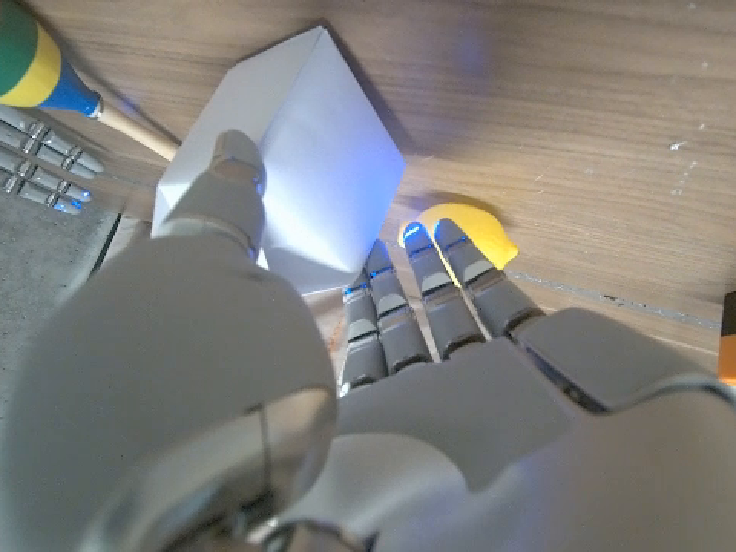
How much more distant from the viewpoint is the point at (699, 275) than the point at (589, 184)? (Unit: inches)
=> 1.7 inches
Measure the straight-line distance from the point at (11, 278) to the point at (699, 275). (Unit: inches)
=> 45.1 inches
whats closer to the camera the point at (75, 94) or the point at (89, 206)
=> the point at (75, 94)
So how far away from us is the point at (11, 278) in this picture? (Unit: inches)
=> 31.7 inches
